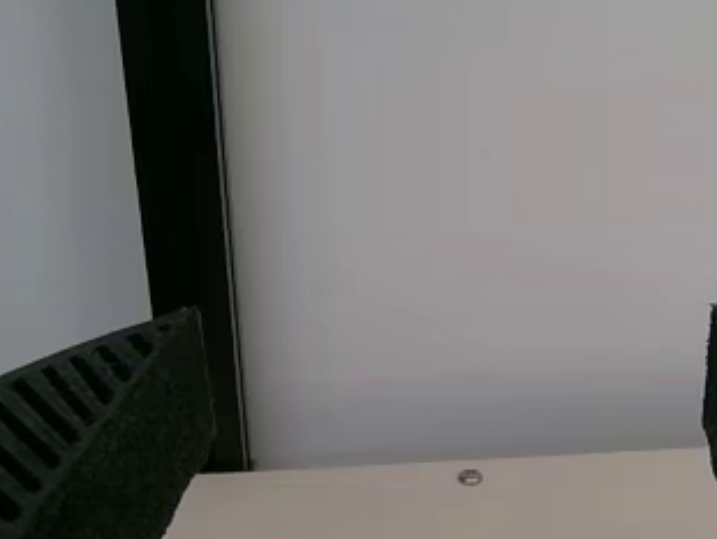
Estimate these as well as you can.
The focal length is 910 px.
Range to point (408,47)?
Approx. 0.499 m.

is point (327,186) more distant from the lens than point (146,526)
Yes.

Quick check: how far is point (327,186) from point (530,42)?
Approx. 0.139 m.

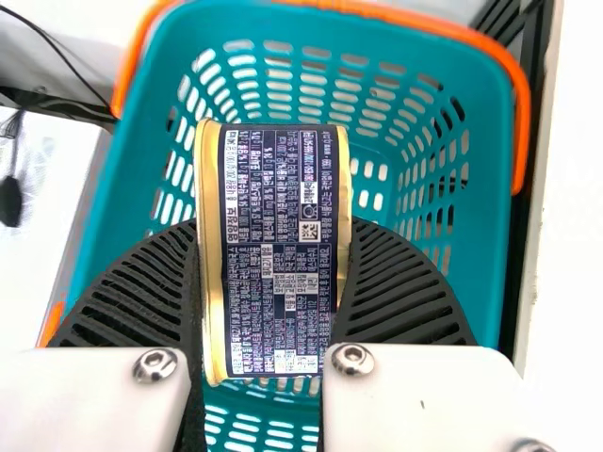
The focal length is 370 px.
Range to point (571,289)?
Approx. 0.212 m.

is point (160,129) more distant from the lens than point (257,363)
Yes.

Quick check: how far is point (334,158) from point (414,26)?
Approx. 0.231 m.

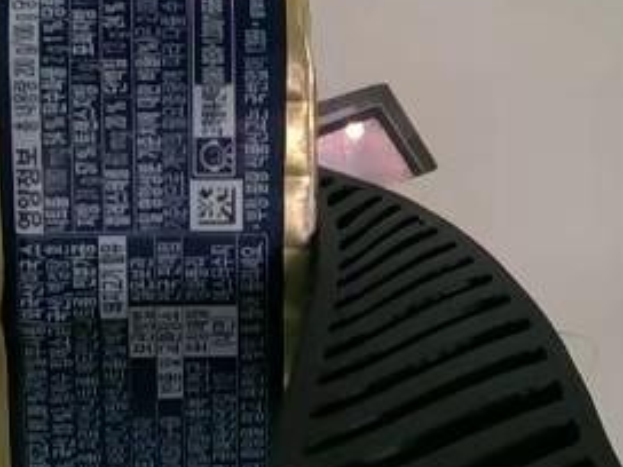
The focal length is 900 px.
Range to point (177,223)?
Approx. 0.112 m.

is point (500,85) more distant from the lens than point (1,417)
Yes.

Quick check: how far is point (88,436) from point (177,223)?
Approx. 0.030 m.

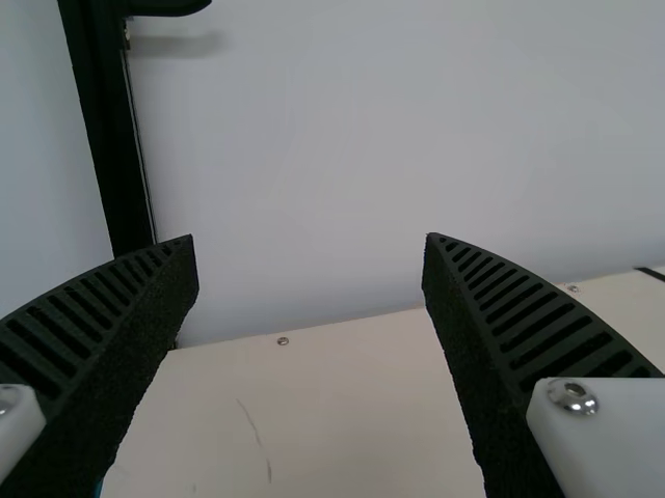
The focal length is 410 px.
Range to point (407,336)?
Approx. 0.515 m.

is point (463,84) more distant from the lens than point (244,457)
Yes.

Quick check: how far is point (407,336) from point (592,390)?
Approx. 0.461 m.

